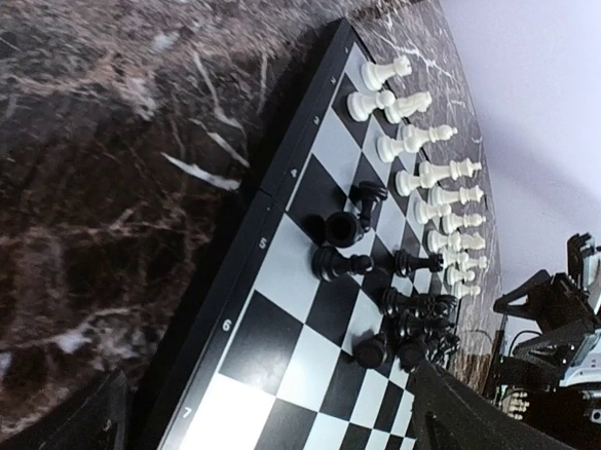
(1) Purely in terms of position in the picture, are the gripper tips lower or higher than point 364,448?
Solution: Higher
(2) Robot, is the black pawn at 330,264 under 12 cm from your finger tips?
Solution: Yes
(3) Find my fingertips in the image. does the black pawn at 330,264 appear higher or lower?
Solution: Higher
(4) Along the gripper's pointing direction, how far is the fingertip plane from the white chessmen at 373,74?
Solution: Roughly 6.4 in
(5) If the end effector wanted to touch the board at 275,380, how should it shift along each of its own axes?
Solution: Right: 0.1 in, then down: 1.2 in, then forward: 1.1 in
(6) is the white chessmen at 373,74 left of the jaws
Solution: No
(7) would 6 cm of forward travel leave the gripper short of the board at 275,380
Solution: No
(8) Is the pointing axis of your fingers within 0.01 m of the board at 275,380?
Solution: No
